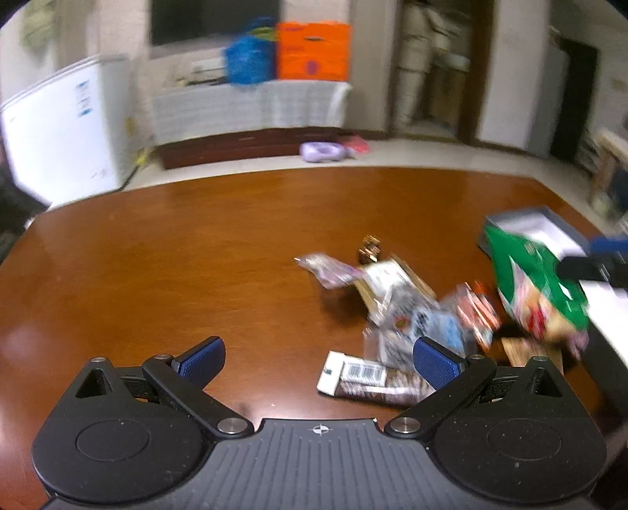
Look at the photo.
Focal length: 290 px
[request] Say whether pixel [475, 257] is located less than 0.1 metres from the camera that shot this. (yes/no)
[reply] No.
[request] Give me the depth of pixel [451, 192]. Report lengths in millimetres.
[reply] 448 millimetres.
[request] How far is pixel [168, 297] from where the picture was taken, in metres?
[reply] 0.257 metres.
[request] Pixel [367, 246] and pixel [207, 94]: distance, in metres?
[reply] 1.638 metres.
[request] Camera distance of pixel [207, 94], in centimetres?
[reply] 140.0 centimetres.
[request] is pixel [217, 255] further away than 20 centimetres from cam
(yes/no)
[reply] Yes.
